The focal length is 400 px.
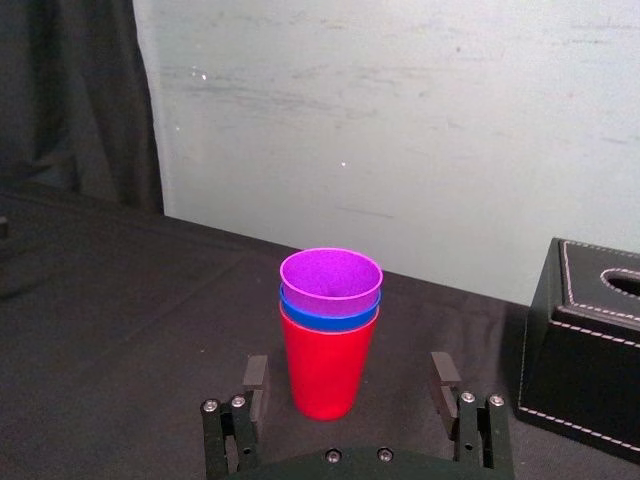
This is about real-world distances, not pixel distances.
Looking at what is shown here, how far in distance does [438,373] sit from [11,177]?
2.828ft

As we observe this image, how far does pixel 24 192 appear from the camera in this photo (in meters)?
0.655

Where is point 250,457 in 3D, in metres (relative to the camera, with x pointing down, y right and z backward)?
(0.073, -0.025, -0.136)

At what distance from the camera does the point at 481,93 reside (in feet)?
2.027

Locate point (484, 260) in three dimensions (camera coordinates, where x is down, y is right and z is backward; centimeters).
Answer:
(2.6, 29.2, -71.5)

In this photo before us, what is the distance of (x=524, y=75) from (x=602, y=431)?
0.517 meters

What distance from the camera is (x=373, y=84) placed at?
2.232 ft

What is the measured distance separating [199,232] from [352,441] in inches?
14.70

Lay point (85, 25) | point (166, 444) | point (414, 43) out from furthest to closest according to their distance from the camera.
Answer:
point (85, 25), point (414, 43), point (166, 444)

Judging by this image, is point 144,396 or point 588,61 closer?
point 144,396

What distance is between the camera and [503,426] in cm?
14.2

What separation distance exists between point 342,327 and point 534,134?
541 mm

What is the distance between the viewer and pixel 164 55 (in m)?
0.827

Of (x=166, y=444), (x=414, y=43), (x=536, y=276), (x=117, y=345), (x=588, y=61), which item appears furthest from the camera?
(x=536, y=276)

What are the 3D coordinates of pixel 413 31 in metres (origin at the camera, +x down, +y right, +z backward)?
(-0.344, 0.143, -0.625)

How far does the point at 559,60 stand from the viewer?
22.14 inches

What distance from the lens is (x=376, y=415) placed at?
0.913 feet

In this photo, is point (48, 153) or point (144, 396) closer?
point (144, 396)

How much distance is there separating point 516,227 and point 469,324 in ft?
1.187

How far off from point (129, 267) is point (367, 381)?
0.996ft

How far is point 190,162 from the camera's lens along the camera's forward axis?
90.5 cm

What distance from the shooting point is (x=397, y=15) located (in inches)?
24.66

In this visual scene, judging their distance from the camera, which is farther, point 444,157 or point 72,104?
point 72,104
